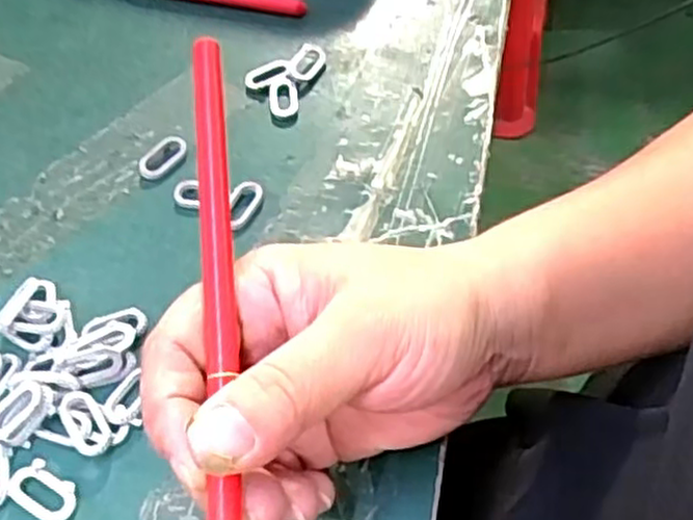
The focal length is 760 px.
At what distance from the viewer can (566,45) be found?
1.44 m

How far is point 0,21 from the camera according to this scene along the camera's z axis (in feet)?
1.36

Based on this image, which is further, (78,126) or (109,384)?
(78,126)

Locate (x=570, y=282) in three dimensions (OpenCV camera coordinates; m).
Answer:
(0.073, 0.007, 0.247)

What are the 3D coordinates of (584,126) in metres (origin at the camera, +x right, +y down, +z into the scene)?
(0.428, -0.240, 1.371)

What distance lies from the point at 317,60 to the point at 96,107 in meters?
0.11

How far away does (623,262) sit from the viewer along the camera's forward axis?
0.837 feet

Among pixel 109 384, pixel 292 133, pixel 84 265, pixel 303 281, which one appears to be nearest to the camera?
pixel 303 281

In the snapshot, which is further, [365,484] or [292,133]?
[292,133]

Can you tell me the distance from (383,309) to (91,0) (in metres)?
0.30

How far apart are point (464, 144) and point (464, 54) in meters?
0.06

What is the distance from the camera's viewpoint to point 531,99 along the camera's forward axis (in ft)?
4.46

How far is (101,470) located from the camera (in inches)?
10.35

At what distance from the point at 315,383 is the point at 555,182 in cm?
116.7

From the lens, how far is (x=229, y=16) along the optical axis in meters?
0.41

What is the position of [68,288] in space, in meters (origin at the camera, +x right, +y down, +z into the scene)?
(-0.113, 0.012, 0.311)

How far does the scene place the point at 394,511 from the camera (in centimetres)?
25.0

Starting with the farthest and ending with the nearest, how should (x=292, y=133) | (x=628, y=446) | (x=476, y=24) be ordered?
(x=476, y=24) > (x=292, y=133) > (x=628, y=446)

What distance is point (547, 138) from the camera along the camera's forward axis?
135.4 cm

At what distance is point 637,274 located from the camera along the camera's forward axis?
257 mm

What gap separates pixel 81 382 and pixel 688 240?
22.0cm

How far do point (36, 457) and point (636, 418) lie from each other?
20.4cm

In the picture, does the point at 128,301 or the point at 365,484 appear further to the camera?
the point at 128,301
